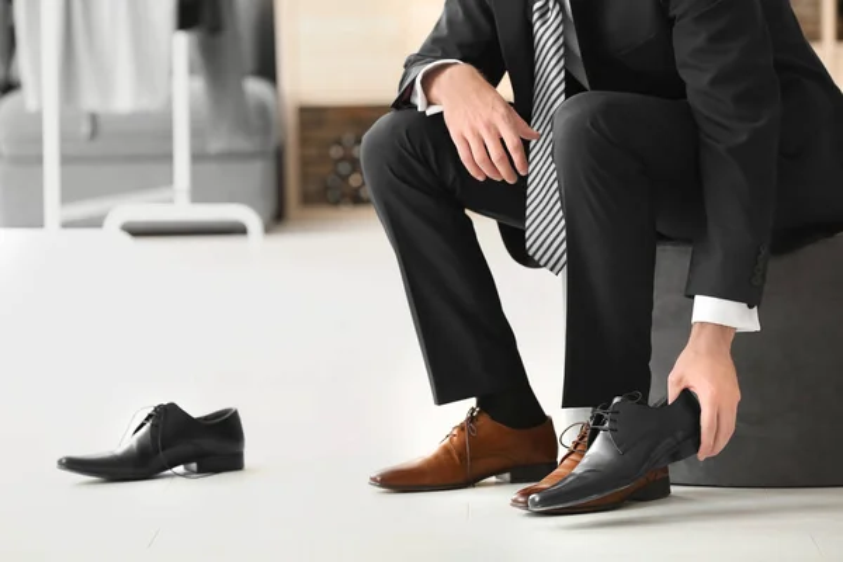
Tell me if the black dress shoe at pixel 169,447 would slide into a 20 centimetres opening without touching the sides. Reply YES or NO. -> YES.
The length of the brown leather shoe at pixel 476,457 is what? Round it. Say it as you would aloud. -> Twenty-nine centimetres.
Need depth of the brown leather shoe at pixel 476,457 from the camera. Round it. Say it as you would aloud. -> Three hundred fifty-one centimetres.
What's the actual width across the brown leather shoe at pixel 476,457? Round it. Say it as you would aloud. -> Ten centimetres.
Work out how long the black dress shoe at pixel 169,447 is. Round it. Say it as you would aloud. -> Twenty-nine centimetres.
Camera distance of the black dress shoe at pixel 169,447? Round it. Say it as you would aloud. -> Three hundred sixty-four centimetres.
